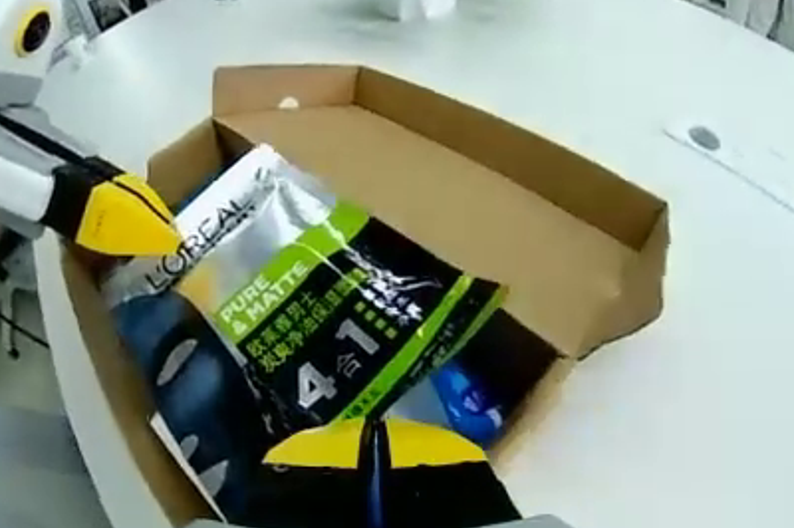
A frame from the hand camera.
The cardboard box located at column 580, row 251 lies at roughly 22.6 centimetres from the camera.
